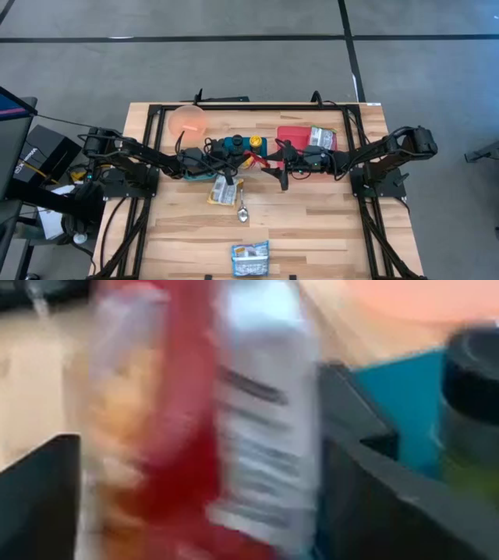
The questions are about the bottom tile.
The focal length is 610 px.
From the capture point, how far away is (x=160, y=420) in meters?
0.090

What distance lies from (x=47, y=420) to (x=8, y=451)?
0.122 feet

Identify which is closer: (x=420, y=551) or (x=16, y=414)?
(x=420, y=551)

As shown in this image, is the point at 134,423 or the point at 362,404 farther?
the point at 362,404

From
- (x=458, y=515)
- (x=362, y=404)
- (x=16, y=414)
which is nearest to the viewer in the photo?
(x=458, y=515)

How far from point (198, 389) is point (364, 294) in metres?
0.400

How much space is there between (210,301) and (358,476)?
0.111 ft

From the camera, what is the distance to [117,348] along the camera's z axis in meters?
0.099

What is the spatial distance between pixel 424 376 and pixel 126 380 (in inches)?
9.83

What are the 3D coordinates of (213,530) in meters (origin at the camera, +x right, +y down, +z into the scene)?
(-0.006, 0.016, 0.092)

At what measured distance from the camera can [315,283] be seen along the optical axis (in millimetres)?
530

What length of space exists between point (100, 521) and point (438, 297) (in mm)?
395

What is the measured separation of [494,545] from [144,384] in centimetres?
5.1

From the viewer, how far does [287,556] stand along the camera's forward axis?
0.097m

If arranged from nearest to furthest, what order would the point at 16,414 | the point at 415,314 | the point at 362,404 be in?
the point at 362,404, the point at 16,414, the point at 415,314

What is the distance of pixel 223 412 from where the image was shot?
0.091 m

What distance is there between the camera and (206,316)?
0.090 m

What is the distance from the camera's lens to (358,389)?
272 mm

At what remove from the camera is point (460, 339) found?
0.254 metres

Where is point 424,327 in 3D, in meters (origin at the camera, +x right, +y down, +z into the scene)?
(0.123, -0.067, 0.457)

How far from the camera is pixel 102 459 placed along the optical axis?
9.5cm

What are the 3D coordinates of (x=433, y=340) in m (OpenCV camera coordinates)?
(0.125, -0.056, 0.443)
